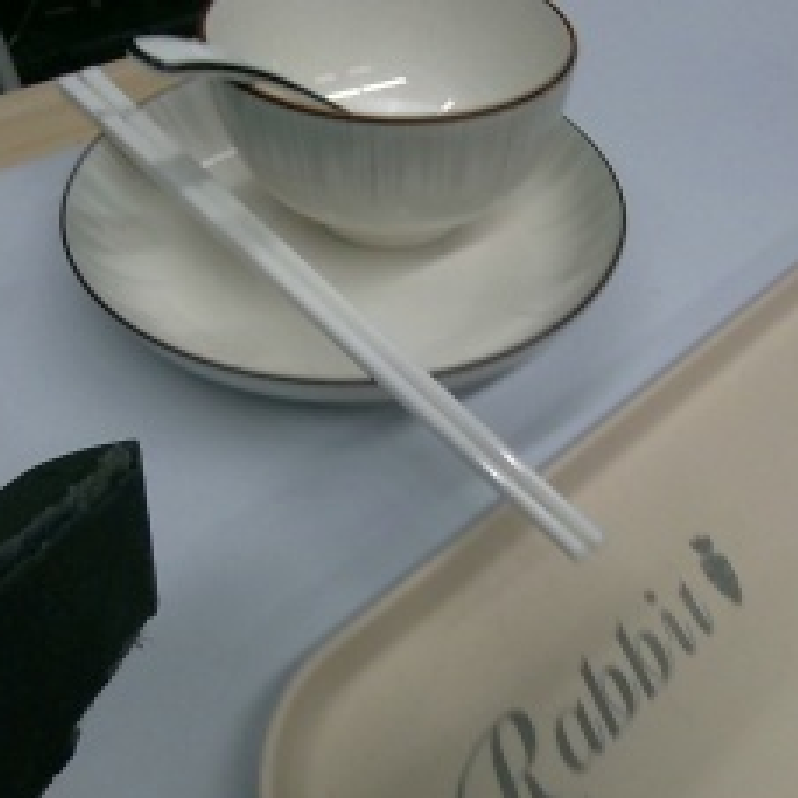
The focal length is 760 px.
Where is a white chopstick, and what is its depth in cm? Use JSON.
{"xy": [127, 127], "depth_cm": 24.9}
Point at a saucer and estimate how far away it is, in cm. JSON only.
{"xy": [470, 299], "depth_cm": 25.2}
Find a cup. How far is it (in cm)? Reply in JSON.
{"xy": [442, 71], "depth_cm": 27.1}
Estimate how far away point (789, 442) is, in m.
0.23
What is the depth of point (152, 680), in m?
0.17
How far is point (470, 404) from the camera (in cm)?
23.3
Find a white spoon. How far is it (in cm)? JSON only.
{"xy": [169, 54], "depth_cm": 18.2}
